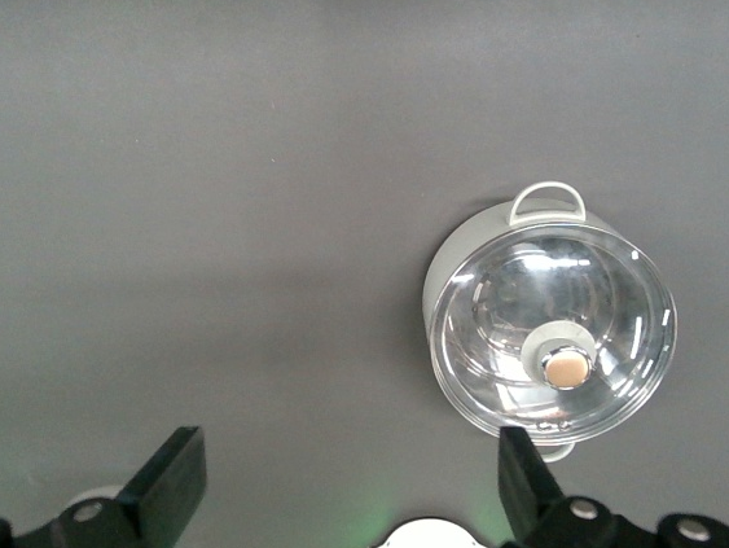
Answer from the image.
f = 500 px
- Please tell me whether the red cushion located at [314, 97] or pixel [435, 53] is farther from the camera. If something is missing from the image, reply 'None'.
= None
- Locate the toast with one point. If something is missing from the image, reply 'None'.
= None
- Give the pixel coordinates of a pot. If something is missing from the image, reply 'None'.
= [550, 332]
